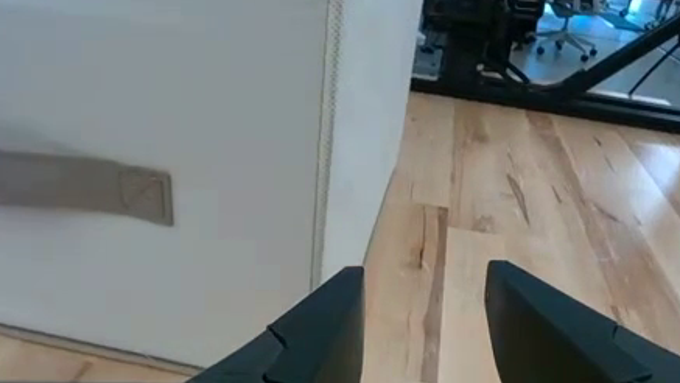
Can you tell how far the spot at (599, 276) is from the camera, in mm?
357 mm
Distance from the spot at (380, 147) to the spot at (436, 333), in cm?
12.1 cm
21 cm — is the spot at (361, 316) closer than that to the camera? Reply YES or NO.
YES
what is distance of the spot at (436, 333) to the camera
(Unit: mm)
299 mm
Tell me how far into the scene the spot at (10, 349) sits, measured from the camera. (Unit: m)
0.268 m
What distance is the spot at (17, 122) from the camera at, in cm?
21.6 cm
